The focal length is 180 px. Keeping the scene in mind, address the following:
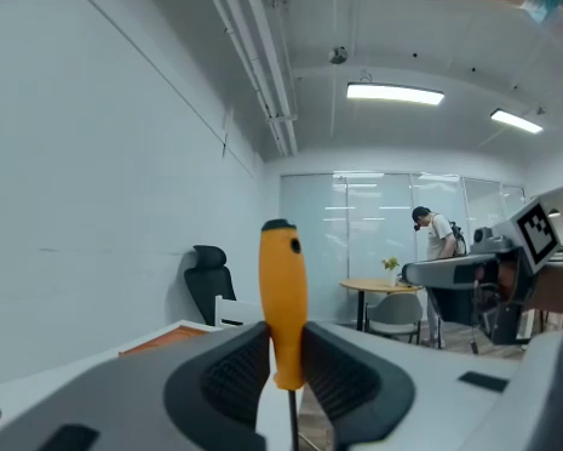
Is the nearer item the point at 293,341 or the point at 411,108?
the point at 293,341

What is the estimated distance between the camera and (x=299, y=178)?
307.3 cm

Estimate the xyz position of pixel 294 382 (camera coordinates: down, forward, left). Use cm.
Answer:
(10.7, 10.0, -0.8)

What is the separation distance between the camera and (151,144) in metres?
0.888

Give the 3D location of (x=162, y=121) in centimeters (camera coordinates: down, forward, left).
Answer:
(-64.9, 94.6, 73.6)

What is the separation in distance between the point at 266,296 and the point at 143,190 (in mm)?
1076

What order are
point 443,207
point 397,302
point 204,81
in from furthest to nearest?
1. point 443,207
2. point 204,81
3. point 397,302

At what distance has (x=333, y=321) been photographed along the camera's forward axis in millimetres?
2576

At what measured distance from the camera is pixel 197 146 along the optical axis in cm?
134.0

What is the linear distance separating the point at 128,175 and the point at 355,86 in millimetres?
2253

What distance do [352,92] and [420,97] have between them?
2.841 ft

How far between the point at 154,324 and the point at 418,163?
13.323 ft

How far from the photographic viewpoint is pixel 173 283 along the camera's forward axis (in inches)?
41.24

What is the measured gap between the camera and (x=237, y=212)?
2077 mm

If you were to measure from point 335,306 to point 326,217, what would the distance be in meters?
1.413

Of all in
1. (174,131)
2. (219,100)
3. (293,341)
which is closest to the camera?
(293,341)

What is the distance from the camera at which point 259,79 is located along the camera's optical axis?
155.4 cm

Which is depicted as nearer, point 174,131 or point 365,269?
point 174,131

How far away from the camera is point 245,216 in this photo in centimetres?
228.7

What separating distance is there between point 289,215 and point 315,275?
106.0 centimetres

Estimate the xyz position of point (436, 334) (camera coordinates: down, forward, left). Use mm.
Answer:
(1093, 1329, -1577)

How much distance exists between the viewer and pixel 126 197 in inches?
29.34
